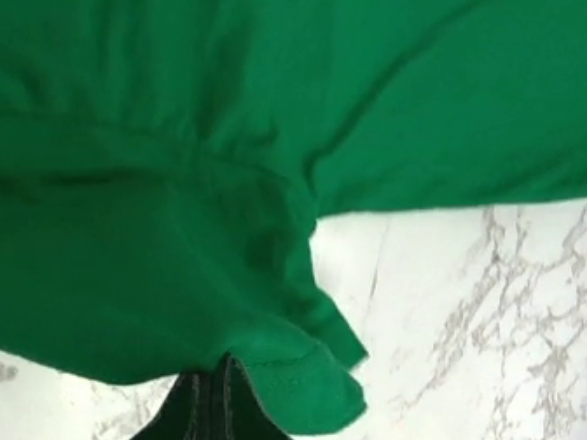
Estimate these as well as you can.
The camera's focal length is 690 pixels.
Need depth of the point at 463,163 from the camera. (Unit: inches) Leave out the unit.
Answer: 13.0
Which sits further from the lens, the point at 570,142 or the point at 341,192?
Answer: point at 570,142
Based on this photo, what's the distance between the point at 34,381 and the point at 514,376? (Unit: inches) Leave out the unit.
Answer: 10.8
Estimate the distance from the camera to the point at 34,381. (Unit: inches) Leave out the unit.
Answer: 9.9
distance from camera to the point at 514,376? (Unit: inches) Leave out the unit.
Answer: 15.9
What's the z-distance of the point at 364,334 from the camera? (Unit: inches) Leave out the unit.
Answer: 13.1
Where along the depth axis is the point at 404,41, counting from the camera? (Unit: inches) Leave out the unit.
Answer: 11.6
